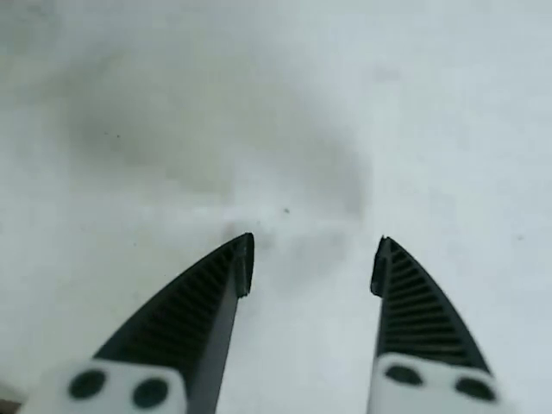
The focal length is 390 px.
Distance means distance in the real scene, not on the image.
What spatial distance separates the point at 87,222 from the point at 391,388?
121 millimetres

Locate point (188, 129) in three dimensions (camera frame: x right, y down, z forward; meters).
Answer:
(-0.030, -0.025, 0.126)

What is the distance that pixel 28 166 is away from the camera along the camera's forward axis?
13.6 centimetres

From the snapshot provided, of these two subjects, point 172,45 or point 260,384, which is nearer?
point 172,45

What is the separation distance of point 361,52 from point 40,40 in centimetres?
9.4

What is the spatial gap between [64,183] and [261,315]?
0.09 metres

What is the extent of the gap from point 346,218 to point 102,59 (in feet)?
0.30

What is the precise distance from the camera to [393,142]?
11.8 centimetres

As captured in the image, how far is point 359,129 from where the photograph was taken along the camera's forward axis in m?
0.12

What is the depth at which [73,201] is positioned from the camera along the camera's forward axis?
142 mm

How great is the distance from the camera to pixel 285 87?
0.12m

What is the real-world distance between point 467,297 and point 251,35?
4.55 inches

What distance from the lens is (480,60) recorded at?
0.346ft

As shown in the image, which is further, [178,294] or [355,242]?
[355,242]

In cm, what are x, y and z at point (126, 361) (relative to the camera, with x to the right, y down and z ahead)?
(-3.2, 3.1, 8.0)

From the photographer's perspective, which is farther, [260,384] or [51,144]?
[260,384]

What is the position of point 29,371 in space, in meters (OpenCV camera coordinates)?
(-0.121, 0.079, 0.186)

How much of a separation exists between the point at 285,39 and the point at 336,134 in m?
0.03

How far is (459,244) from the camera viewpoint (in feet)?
0.43

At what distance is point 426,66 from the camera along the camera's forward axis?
10.7 cm

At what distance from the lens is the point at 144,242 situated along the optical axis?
14.7 cm
